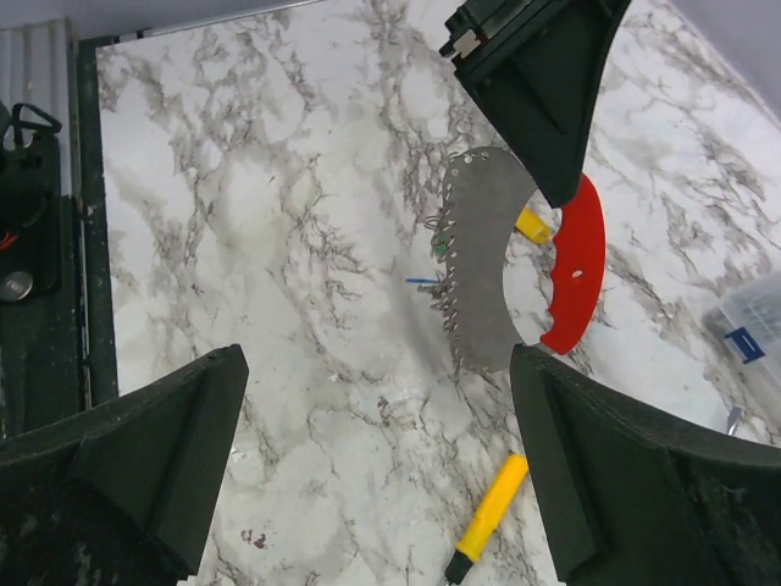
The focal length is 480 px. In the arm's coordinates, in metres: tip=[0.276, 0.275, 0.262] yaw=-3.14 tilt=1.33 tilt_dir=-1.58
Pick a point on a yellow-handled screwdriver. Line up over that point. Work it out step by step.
Yellow-handled screwdriver: pixel (492, 509)
Where the gripper would land: (383, 464)
Error right in the picture ≈ 0.078 m
Error up in the picture ≈ -0.034 m
Picture right, in the arm's axes = (cos(yaw), sin(yaw)) = (cos(-3.14), sin(-3.14)) = (-1.000, -0.002)
Picture up, in the arm's axes = (-sin(yaw), cos(yaw)) = (0.002, -1.000)
Move = error right × picture right + error up × picture up = 0.078 × (-1.000, -0.002) + (-0.034) × (0.002, -1.000) = (-0.078, 0.034) m
Target = tip + move = (0.276, 0.275) + (-0.078, 0.034) = (0.198, 0.309) m
Distance to move = √((-0.078)² + 0.034²) = 0.085 m
Lined up already (within 0.02 m)? 0.085 ≥ 0.02, so no
